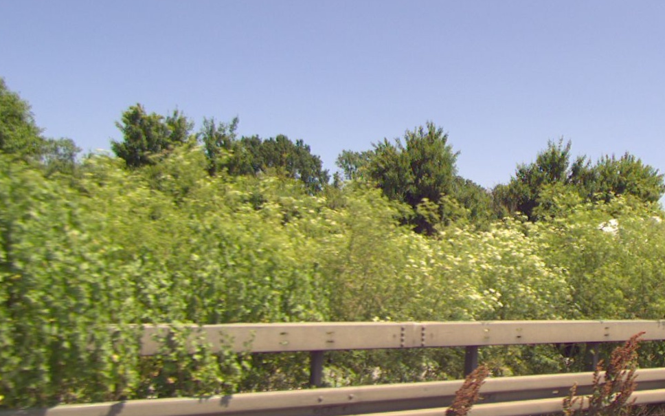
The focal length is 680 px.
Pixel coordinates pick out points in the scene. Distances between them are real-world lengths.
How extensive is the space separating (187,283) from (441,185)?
3060 centimetres

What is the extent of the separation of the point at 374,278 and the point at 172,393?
208 cm

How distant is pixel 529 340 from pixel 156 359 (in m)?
2.95

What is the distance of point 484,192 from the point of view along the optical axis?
1520 inches

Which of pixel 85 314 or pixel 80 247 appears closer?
pixel 85 314

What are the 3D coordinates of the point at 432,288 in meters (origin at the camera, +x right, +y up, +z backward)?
(0.87, -0.67, -5.80)

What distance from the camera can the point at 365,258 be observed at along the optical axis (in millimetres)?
6181

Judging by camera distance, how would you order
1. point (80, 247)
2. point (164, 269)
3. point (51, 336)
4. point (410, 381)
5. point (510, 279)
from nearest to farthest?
point (51, 336)
point (80, 247)
point (164, 269)
point (410, 381)
point (510, 279)

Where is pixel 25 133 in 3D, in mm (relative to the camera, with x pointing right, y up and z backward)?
(-11602, 2629, -28976)

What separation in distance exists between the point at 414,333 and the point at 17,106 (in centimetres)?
2652

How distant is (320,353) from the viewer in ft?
16.2

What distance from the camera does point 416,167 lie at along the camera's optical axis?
36.2 meters

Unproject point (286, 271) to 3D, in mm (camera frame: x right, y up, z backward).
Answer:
(-324, -459, -5100)

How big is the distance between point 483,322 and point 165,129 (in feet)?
91.9

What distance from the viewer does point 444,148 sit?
36891 mm

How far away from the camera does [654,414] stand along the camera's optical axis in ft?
21.9

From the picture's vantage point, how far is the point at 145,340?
169 inches

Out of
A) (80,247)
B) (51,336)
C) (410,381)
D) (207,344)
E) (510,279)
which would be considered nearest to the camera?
(51,336)

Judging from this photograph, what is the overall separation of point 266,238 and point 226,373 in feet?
4.82

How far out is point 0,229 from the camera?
4.08 meters

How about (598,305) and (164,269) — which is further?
(598,305)

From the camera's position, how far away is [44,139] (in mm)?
29900

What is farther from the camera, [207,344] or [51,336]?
[207,344]
